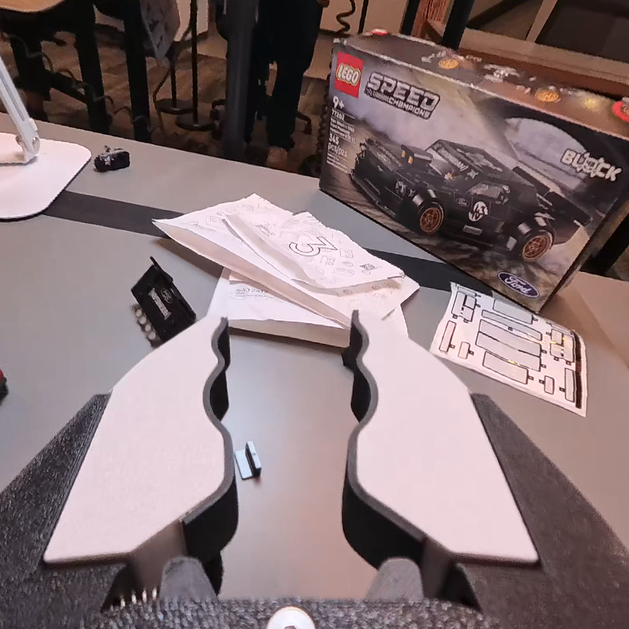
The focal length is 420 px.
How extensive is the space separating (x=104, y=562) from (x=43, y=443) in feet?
0.570

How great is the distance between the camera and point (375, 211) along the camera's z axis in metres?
0.441

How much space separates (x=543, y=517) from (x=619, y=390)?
0.994ft

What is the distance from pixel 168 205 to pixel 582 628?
1.349ft

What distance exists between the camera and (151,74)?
3296 mm

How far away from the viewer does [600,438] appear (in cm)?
27.1

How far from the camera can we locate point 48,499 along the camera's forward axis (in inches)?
2.56

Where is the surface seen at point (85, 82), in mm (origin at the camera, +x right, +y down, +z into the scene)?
(-972, -962, 1768)

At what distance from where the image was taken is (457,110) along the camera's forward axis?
0.339 meters

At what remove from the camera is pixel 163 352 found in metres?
0.105

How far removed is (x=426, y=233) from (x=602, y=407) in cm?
20.3

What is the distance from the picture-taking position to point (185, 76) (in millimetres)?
3423

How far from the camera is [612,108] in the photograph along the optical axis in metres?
0.298

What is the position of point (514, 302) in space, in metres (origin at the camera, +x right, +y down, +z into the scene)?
(0.172, -0.008, 0.378)

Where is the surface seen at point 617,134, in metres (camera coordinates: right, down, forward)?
(0.184, -0.108, 0.276)

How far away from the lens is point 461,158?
35.2 cm
